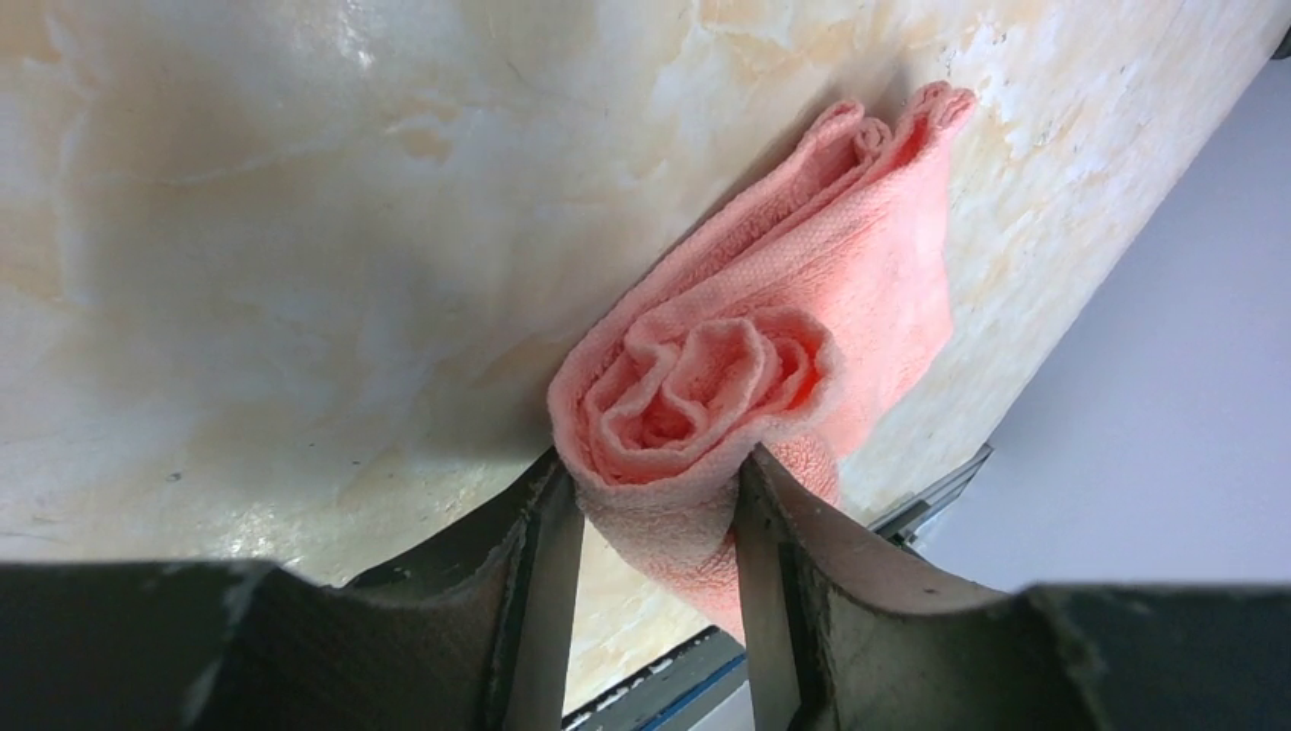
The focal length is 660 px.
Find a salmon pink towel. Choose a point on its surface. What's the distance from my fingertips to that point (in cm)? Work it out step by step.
Where the fingertips would meet: pixel (656, 451), depth: about 14.9 cm
Salmon pink towel: pixel (733, 367), depth: about 12.9 cm
Ahead = object depth - fingertip depth = 12.9 - 14.9 = -2.0 cm
Right of the fingertips: about 1.5 cm
Down from the fingertips: about -1.9 cm
Distance = sqrt(ahead^2 + right^2 + down^2) = sqrt((-2.0)^2 + 1.5^2 + (-1.9)^2) = 3.1 cm
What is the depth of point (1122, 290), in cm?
67.5
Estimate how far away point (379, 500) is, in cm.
11.8
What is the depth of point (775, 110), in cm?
13.1
